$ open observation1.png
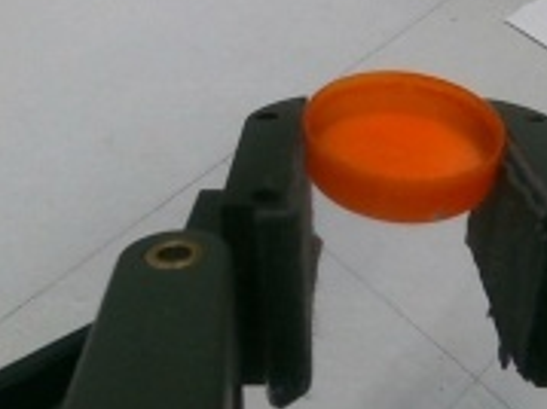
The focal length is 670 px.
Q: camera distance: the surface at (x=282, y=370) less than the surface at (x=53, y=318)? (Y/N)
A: Y
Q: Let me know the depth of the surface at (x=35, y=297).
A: 172 millimeters
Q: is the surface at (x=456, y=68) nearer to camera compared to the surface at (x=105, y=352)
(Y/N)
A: N
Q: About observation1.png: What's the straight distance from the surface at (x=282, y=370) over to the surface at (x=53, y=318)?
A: 98 millimeters
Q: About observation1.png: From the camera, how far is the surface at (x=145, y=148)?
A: 198 millimeters
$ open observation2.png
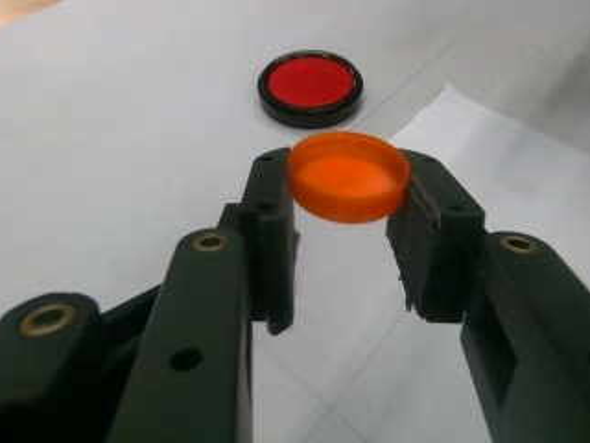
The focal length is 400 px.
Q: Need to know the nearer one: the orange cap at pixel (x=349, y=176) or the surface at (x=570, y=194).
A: the orange cap at pixel (x=349, y=176)
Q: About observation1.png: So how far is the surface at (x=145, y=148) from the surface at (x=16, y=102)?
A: 46 millimeters
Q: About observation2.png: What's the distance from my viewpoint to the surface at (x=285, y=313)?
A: 86 millimeters
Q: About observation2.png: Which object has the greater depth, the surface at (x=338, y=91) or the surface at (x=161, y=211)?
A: the surface at (x=338, y=91)
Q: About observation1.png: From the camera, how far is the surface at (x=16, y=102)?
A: 212 millimeters
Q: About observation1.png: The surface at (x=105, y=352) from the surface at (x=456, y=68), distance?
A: 171 millimeters
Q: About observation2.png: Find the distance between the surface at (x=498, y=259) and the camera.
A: 72 millimeters
